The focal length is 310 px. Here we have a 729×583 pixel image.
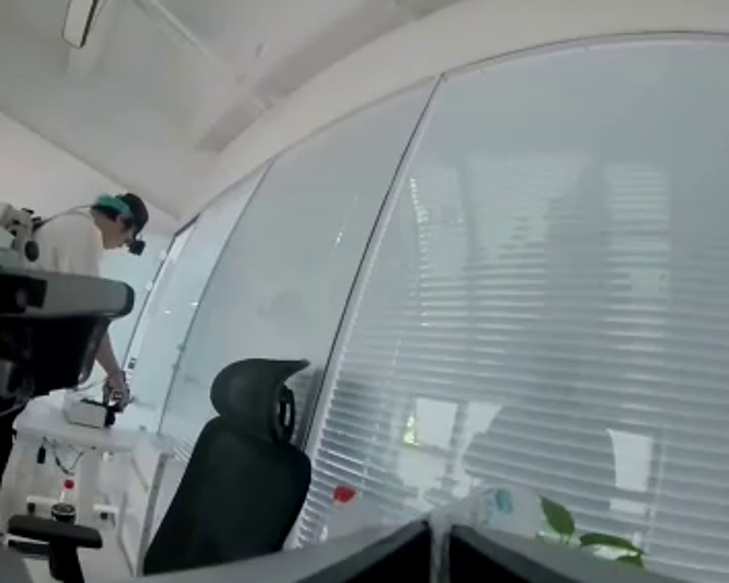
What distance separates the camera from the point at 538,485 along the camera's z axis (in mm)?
346

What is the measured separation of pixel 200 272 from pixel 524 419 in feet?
6.278

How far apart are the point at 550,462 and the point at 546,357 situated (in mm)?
174

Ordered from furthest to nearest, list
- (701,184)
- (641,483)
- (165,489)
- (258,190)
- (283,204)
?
(258,190), (283,204), (165,489), (701,184), (641,483)

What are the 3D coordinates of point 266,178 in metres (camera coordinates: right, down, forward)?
(-0.560, -0.647, 1.838)

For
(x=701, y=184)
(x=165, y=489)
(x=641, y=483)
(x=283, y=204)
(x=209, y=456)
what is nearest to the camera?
(x=641, y=483)

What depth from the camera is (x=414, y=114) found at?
1.133 m

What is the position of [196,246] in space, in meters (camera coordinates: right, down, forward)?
(-1.194, -0.355, 2.263)

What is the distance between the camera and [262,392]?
1.949ft

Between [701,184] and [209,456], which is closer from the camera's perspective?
[701,184]

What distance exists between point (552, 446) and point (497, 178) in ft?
2.038

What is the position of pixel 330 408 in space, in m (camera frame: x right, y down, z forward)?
(-0.087, 0.267, 0.699)

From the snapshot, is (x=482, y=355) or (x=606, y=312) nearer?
(x=606, y=312)

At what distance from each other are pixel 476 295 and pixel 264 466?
20.48 inches

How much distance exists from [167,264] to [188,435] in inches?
91.38

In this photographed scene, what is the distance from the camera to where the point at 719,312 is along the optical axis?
28.5cm

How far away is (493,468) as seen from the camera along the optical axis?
40.4cm

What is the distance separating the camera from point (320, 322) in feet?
2.806

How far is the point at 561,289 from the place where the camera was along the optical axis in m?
0.482

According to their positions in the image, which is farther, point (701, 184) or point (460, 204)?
point (460, 204)

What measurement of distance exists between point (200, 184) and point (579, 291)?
13.098 feet

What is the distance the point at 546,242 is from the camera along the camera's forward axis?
54.7 cm

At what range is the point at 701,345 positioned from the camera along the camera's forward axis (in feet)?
0.938
